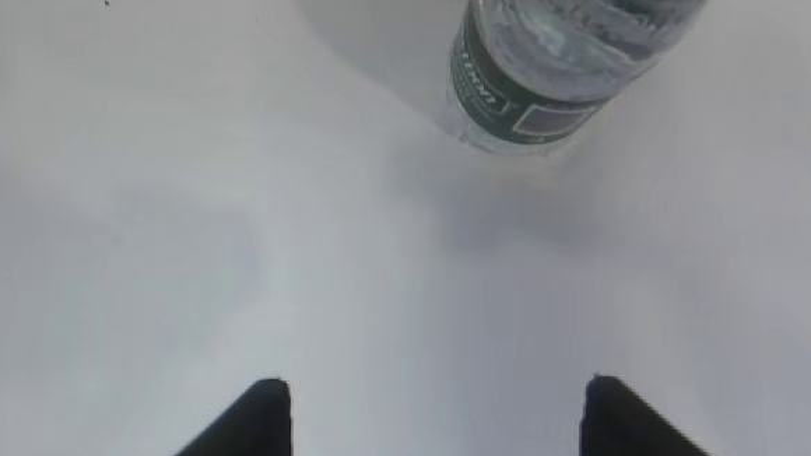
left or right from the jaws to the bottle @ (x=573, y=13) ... Right.
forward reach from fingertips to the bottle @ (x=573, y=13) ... 2.7 in.
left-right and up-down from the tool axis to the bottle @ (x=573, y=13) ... 1.3 in right and 2.6 in up.
